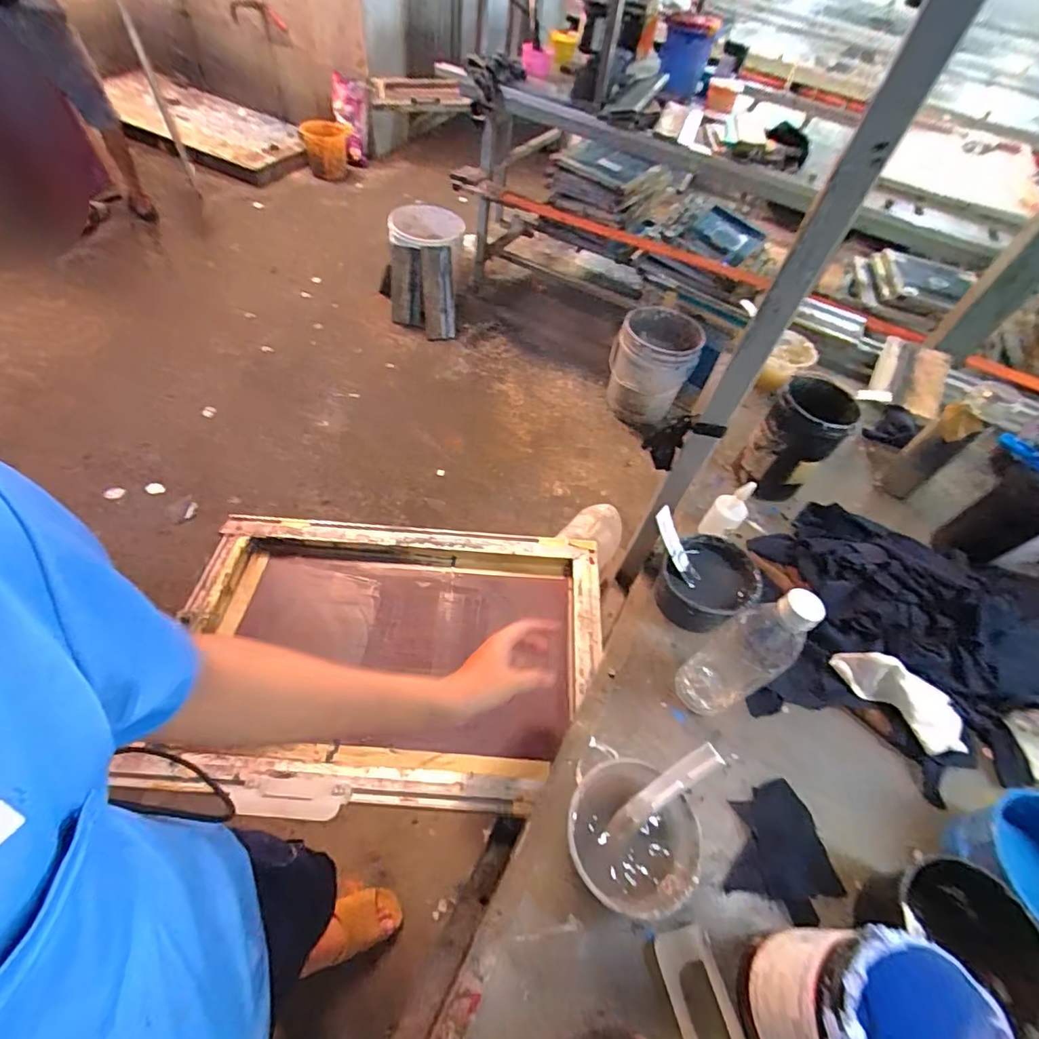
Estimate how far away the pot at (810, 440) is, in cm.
74.7
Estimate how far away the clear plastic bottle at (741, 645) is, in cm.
51.6
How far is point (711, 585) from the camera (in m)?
0.612
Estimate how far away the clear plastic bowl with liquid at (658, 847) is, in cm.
47.0
